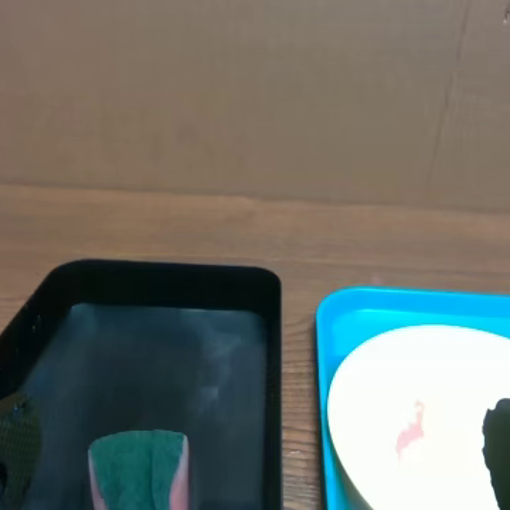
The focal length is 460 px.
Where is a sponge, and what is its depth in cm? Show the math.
Pixel: (140, 458)
Endpoints: (89, 470), (187, 470)
Size in the image = 187 - 89 = 98 px
True size ≈ 4.9 cm
Distance = focal length * true size / size in the image = 460 * 4.9 / 98 = 23.0 cm
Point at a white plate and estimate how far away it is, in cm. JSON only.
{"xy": [421, 381], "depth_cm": 32.5}
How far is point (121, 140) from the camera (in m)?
0.595
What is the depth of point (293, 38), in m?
0.524
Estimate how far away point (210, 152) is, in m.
0.594
